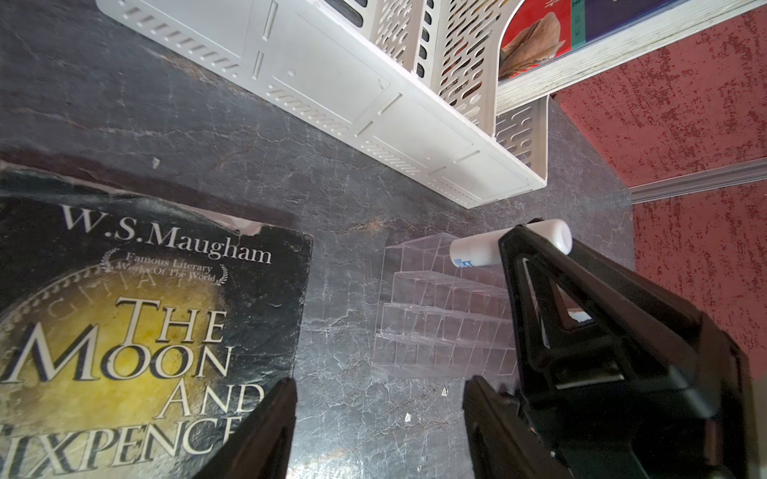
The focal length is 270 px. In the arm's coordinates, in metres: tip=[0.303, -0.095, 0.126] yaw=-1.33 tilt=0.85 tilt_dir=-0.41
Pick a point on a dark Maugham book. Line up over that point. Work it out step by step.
Dark Maugham book: pixel (153, 293)
Where the gripper would land: (297, 345)
Gap right in the image ~ -0.075 m
Gap up in the image ~ 0.031 m
Image right, in the arm's axes = (cos(yaw), sin(yaw)) = (cos(-1.33), sin(-1.33)) = (0.238, -0.971)
Image up, in the arm's axes = (-sin(yaw), cos(yaw)) = (0.971, 0.238)
Move = gap right * image right + gap up * image up = -0.075 * (0.238, -0.971) + 0.031 * (0.971, 0.238) = (0.012, 0.080) m
Goal = tip + move = (0.303, -0.095) + (0.012, 0.080) = (0.315, -0.015) m
Length of the move = sqrt(0.012**2 + 0.080**2) = 0.081 m
Lined up to begin with (within 0.02 m)? 0.081 >= 0.02, so no
